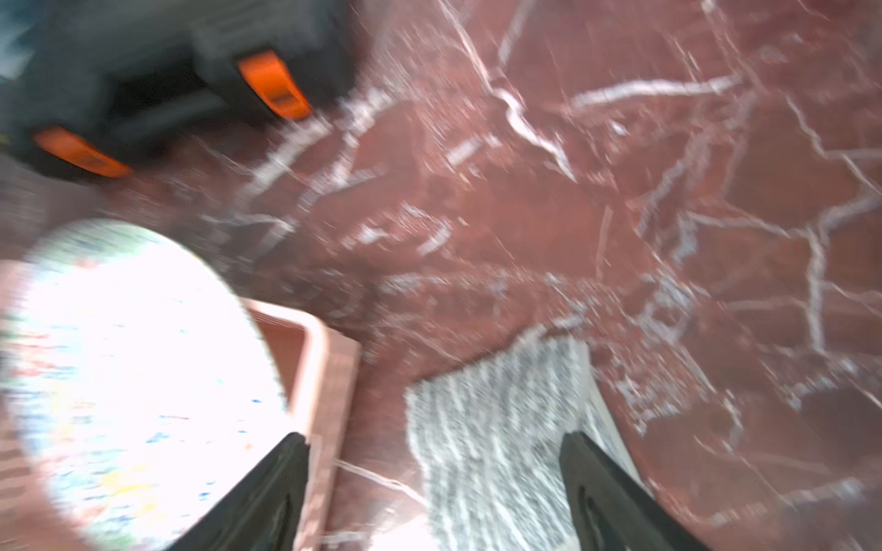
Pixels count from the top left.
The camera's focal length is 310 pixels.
Input: Along the gripper's forward direction, how far do the fingertips have left to the grey fluffy cloth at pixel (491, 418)? Use a full sentence.
Output: Moving straight along its axis, the tool tip reaches the level of the grey fluffy cloth after 0.075m.
Input: In which lateral direction, left or right, does the grey fluffy cloth sit relative to the gripper? Use a full sentence.
Output: The side of the gripper that the grey fluffy cloth is on is the right.
